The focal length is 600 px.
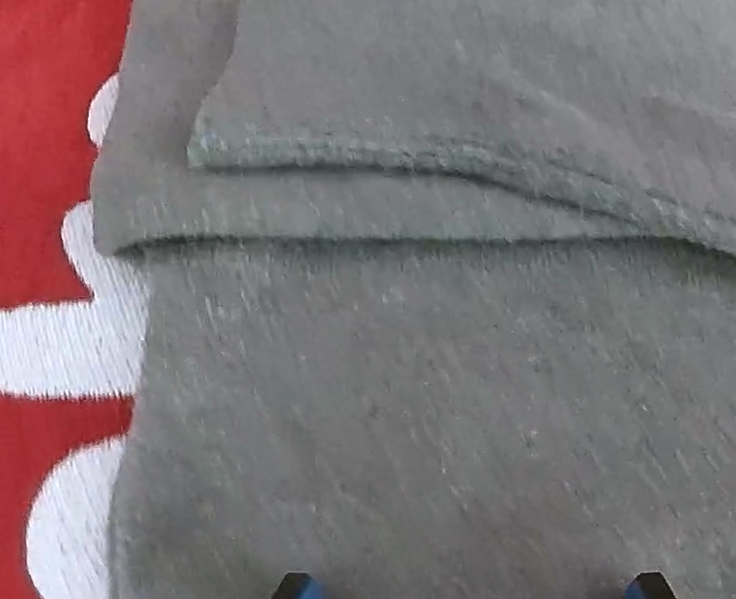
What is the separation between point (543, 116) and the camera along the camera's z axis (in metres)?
0.138

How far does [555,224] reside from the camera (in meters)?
0.136

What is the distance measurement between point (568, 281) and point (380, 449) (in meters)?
0.059

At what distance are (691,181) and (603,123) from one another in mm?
26

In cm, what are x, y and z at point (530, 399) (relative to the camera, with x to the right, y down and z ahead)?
(3.5, 2.1, 12.7)

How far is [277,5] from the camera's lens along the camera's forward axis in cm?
15.5

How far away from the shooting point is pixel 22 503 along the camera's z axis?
0.423 ft

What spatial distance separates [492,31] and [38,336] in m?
0.140

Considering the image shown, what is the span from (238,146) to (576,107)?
81 mm

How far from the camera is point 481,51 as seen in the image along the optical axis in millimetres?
146

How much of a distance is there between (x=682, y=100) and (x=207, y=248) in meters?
0.129

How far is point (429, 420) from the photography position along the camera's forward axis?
0.414 ft

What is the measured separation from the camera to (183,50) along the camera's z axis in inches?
6.14

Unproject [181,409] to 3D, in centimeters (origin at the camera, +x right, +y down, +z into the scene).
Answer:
(-4.3, 2.3, 13.1)

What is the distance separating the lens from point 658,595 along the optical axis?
89 mm

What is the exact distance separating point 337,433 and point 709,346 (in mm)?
91

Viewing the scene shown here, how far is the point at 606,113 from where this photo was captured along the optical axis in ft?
0.462

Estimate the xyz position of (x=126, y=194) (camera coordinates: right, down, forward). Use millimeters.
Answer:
(-60, -28, 141)
